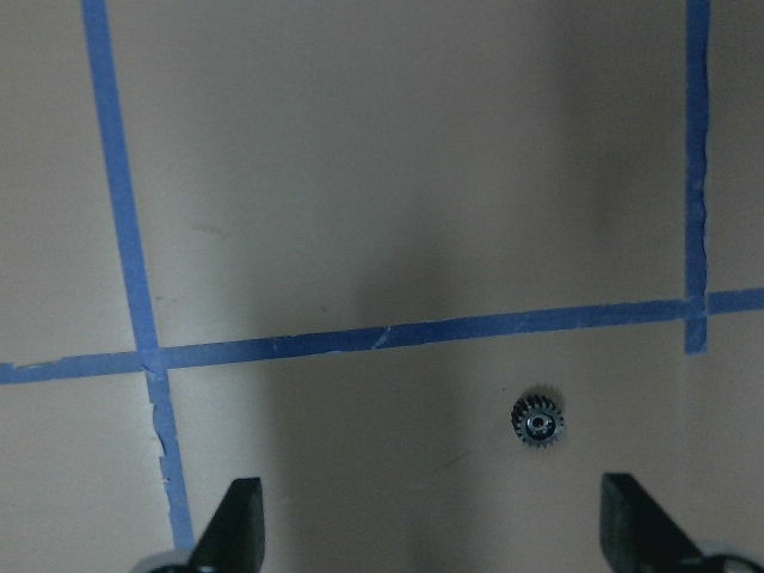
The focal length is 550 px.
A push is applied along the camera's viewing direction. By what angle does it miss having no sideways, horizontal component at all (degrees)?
10 deg.
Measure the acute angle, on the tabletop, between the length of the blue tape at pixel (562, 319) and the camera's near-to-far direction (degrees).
82 deg.
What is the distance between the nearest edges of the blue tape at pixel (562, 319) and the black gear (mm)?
29mm.
